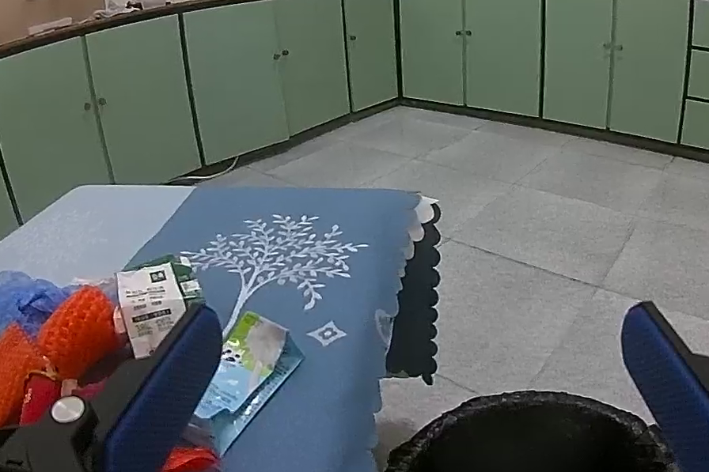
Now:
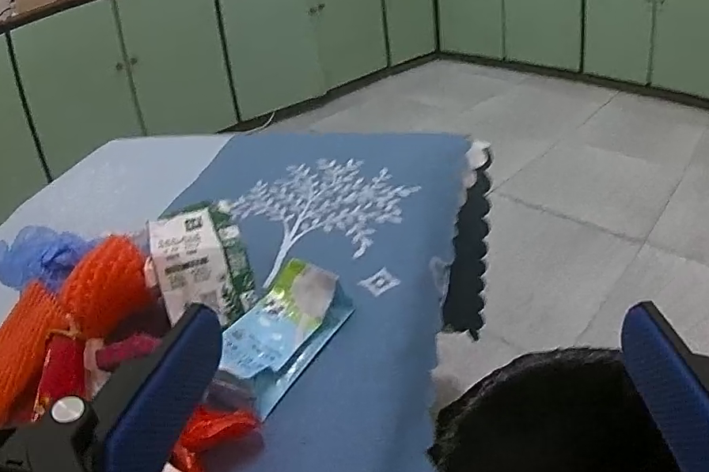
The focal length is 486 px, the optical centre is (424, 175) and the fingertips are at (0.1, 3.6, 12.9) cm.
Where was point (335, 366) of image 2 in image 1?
[285, 409]
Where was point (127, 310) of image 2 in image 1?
[99, 354]
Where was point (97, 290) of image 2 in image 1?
[72, 336]
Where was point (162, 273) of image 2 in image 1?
[130, 321]
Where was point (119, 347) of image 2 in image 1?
[94, 388]
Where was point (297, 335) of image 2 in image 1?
[252, 381]
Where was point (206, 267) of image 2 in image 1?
[169, 317]
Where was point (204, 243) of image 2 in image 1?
[168, 295]
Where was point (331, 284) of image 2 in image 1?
[281, 335]
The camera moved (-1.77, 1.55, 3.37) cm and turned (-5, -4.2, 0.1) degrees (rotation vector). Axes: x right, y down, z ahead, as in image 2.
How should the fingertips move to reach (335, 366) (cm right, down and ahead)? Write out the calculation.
In image 1: (285, 409)
Lens distortion: too large to triangulate
Estimated depth: about 29.2 cm
Right of the camera: about -5.7 cm
Down from the camera: about 12.3 cm
Offset = (right, down, depth) - fingertips = (-5.7, 12.3, 29.2) - (0.1, 3.6, 12.9) = (-5.8, 8.7, 16.3) cm
Is that point where the fingertips would close? no
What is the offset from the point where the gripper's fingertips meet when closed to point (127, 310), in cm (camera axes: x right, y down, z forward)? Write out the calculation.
In image 1: (99, 354)
Lens distortion: too large to triangulate
Estimated depth: about 27.0 cm
Right of the camera: about -19.7 cm
Down from the camera: about 9.0 cm
Offset = (right, down, depth) - fingertips = (-19.7, 9.0, 27.0) - (0.1, 3.6, 12.9) = (-19.8, 5.4, 14.1) cm
Is that point where the fingertips would close? no
